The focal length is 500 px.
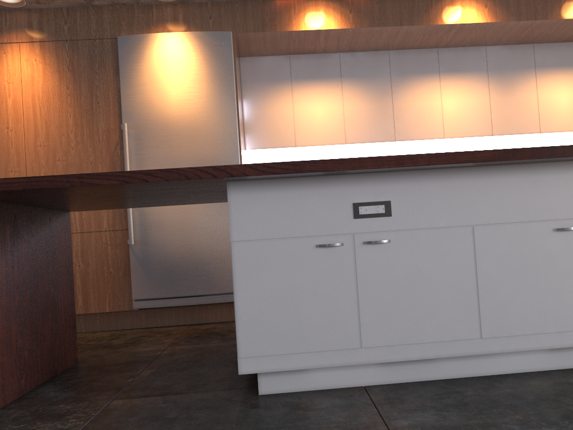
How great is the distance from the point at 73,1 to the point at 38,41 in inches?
17.6

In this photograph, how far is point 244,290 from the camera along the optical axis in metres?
2.06

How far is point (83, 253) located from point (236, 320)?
256 cm

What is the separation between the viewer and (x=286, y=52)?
4.72 m

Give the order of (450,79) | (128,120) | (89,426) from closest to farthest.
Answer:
1. (89,426)
2. (128,120)
3. (450,79)

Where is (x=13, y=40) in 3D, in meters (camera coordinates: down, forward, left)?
(-1.54, 4.11, 2.44)

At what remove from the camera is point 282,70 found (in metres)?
4.78

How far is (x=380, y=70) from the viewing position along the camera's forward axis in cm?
484

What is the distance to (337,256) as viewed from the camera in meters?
2.09

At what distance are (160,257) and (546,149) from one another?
9.97 feet

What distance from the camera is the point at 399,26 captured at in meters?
4.30

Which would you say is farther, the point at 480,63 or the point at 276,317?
the point at 480,63

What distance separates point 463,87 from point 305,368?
3754 mm

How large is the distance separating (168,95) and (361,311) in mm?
2834

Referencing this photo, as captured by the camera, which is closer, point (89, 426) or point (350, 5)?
point (89, 426)

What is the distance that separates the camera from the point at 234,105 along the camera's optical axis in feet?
13.6

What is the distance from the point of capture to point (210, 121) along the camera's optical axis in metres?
4.12

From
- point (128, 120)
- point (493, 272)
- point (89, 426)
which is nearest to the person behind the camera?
point (89, 426)

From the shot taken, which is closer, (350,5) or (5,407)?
(5,407)

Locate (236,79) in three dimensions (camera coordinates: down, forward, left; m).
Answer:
(-1.25, 4.21, 0.60)

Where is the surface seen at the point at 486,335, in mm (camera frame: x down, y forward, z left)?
(468, 2113, -764)

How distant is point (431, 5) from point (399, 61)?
0.64 m

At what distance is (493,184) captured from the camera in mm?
2135
